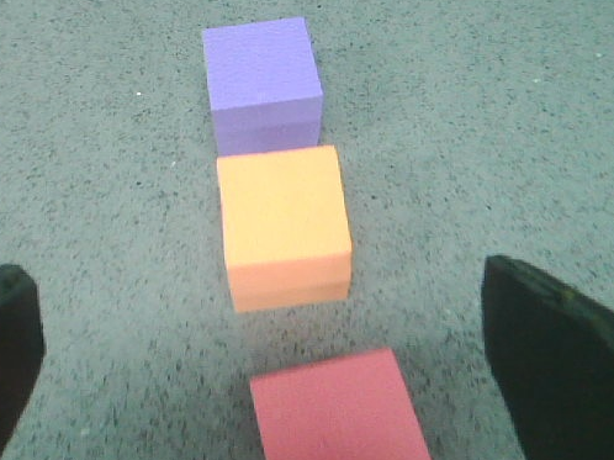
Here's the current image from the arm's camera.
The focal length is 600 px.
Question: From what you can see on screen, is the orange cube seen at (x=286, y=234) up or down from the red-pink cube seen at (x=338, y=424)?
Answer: up

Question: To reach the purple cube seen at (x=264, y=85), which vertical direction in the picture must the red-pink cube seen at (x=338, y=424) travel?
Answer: up

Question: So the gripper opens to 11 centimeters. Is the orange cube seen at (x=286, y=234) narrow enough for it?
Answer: Yes.

